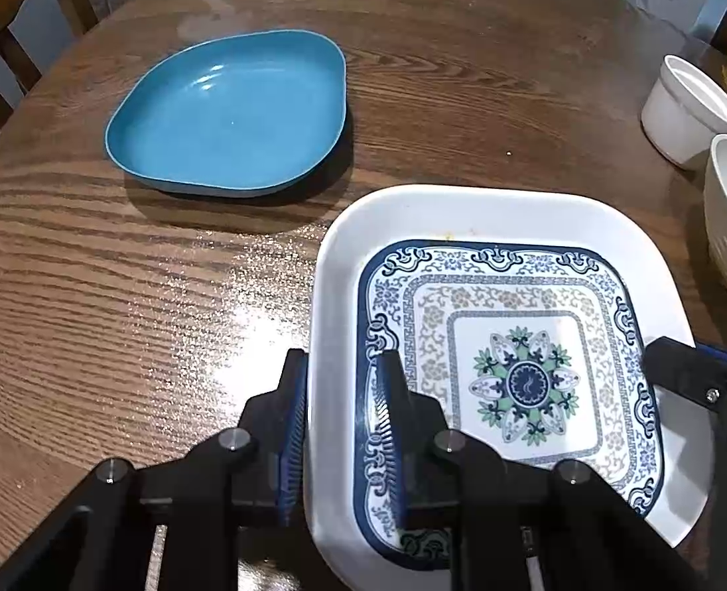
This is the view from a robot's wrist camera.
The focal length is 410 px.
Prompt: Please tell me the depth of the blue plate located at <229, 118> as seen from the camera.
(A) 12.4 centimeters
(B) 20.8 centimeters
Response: B

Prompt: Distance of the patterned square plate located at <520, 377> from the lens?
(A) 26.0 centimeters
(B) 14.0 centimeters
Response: B

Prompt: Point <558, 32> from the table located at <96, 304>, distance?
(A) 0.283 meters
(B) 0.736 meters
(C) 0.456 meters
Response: C

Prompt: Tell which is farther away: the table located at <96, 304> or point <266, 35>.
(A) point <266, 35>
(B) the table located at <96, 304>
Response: A

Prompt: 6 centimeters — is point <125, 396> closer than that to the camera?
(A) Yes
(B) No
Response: B

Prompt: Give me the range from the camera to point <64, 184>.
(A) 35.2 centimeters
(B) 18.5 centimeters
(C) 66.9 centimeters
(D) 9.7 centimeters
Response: B

